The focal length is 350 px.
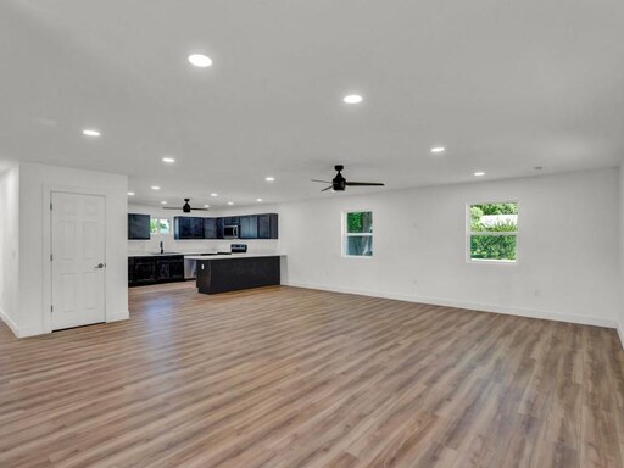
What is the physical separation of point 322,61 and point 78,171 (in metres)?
4.71

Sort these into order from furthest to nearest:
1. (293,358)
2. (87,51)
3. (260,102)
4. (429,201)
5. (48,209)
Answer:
(429,201) → (48,209) → (293,358) → (260,102) → (87,51)

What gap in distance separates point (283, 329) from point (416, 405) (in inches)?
102

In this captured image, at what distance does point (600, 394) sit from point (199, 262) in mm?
7722

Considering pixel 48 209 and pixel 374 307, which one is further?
pixel 374 307

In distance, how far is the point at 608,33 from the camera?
6.11 ft

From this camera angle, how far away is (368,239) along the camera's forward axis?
327 inches

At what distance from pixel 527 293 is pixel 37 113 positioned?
7.04 m

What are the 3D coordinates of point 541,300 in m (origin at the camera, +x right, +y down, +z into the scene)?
(3.80, 1.11, 5.89)

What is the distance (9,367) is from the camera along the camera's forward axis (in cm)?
352

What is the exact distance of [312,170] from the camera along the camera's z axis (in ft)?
17.8

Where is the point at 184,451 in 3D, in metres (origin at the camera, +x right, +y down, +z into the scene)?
(-0.81, 1.38, 2.16)

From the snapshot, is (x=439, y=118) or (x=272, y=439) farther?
(x=439, y=118)

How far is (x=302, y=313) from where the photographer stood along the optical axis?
20.2 feet

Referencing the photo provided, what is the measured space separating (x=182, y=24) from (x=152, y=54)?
393mm

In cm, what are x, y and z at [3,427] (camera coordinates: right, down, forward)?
(-223, 139, 241)

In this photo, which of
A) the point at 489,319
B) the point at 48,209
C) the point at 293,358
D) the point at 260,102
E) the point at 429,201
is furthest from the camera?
the point at 429,201

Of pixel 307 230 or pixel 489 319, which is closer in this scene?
pixel 489 319

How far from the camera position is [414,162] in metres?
4.95

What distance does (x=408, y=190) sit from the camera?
24.6 feet

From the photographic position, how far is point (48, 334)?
4.74m

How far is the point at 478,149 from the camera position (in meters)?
4.22

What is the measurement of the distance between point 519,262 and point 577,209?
1.17m
